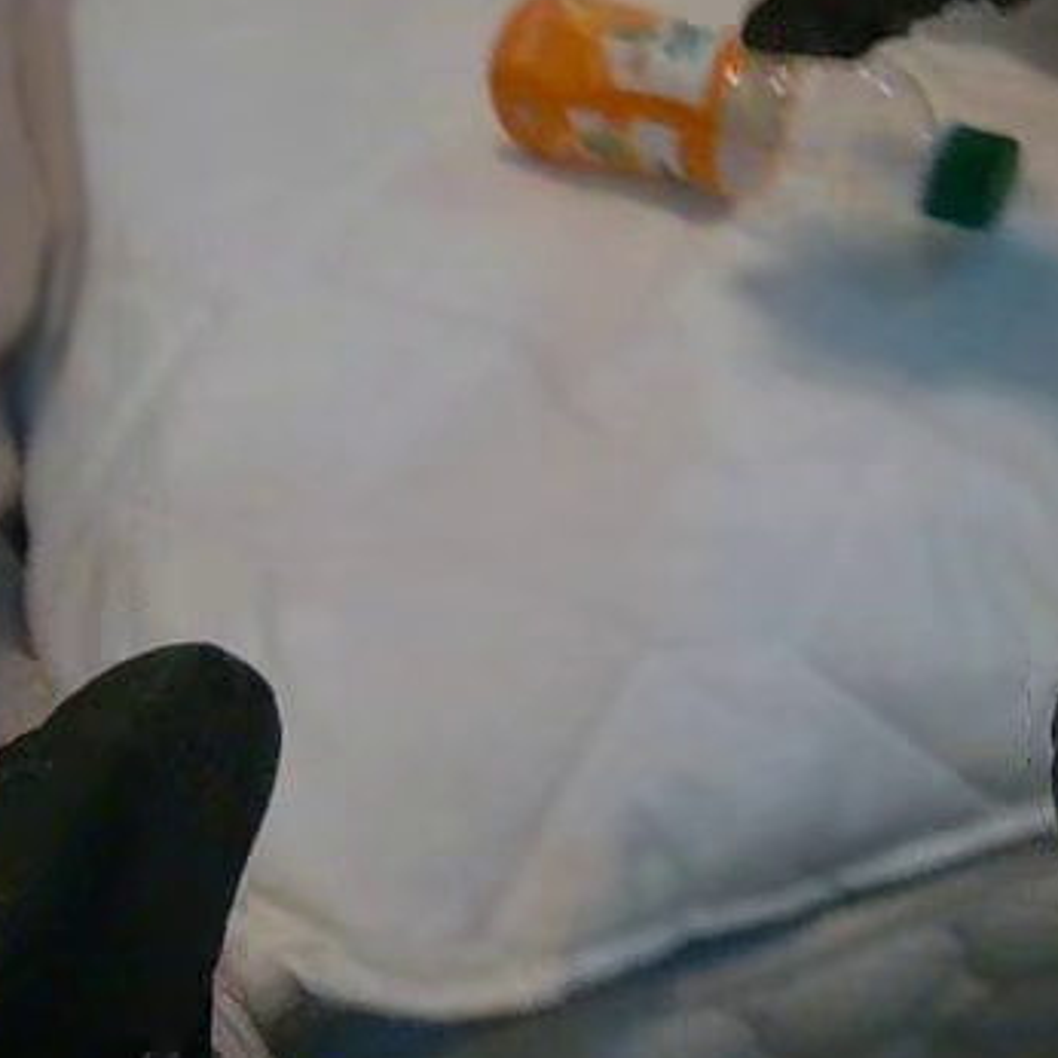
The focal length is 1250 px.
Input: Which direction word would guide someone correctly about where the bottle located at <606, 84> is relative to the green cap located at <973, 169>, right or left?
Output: Left
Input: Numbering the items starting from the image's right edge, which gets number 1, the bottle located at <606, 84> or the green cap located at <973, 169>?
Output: The green cap
